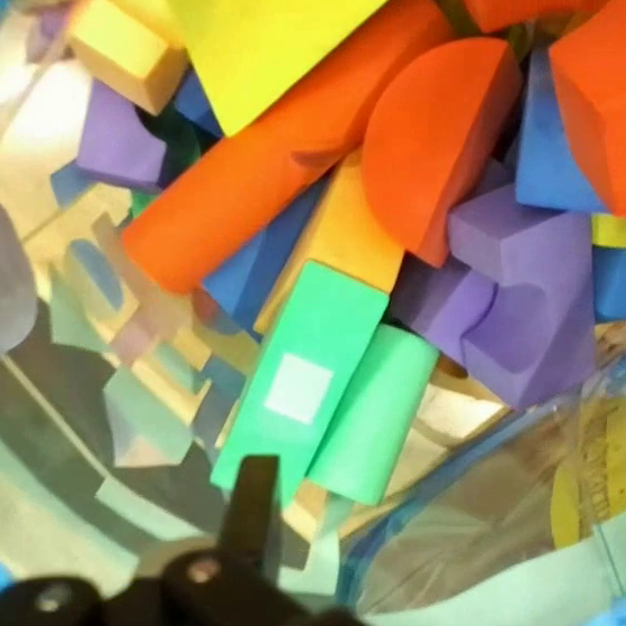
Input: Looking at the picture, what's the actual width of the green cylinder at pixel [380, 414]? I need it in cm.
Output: I'd estimate 3 centimeters.
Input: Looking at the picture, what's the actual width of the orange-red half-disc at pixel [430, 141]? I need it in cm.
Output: I'd estimate 5 centimeters.
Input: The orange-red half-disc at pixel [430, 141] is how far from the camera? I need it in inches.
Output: The depth is 12 inches.
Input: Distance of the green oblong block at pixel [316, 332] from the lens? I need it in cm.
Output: Estimated at 34 centimeters.
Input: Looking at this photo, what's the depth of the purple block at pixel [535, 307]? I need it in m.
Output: That's 0.33 meters.
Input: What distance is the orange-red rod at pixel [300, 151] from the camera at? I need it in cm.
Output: Maybe 32 centimeters.
